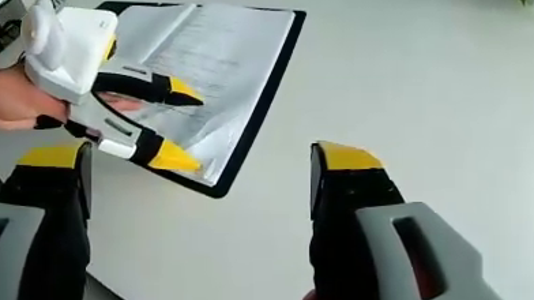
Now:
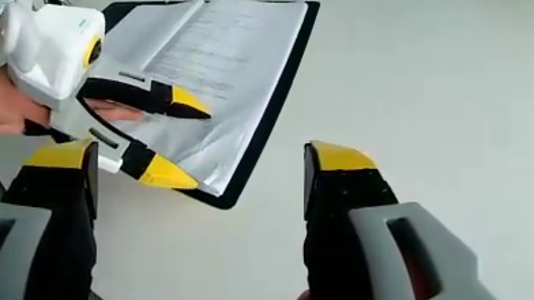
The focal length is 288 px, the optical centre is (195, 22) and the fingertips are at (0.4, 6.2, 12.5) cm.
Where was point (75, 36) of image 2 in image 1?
[97, 36]
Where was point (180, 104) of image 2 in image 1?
[178, 93]
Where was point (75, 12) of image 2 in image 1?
[94, 15]
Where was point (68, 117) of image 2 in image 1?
[86, 110]
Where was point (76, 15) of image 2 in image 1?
[96, 17]
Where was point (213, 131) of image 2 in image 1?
[207, 124]
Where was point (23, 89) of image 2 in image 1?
[43, 85]
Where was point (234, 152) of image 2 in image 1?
[227, 146]
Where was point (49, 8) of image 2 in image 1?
[68, 10]
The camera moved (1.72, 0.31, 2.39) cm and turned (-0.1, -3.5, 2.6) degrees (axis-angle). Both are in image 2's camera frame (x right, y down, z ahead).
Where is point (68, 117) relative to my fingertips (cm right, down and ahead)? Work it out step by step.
Same point in image 1: (86, 110)
Lens distortion: too large to triangulate
Depth ≈ 20.0 cm
Right of the camera ≈ -9.8 cm
Down from the camera ≈ 7.4 cm
From the fingertips = (right, down, depth) − fingertips = (-9.8, 7.4, 20.0) − (0.4, 6.2, 12.5) = (-10.2, 1.2, 7.5) cm
Would the fingertips close on that exact spot? no
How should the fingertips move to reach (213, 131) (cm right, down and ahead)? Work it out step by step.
Same point in image 1: (207, 124)
Lens distortion: small
With the camera's turn undone = (207, 124) rotated by (0.1, 3.5, -2.6) degrees = (229, 123)
Parallax in x = 229 − 213 = 16 px
Pixels from centre = 229 − 195 = 34 px
Depth = (focal length × move right − pixels from centre × move ahead) ÷ parallax = (288 × 1.72 − 34 × 2.39) ÷ 16 = (495.36 − 81.26) ÷ 16 = 414.1 ÷ 16 = 25.9 cm
Right of the camera ≈ 1.7 cm
Down from the camera ≈ 10.3 cm
From the fingertips = (right, down, depth) − fingertips = (1.7, 10.3, 25.9) − (0.4, 6.2, 12.5) = (1.3, 4.1, 13.4) cm
Would the fingertips close on that exact spot? no
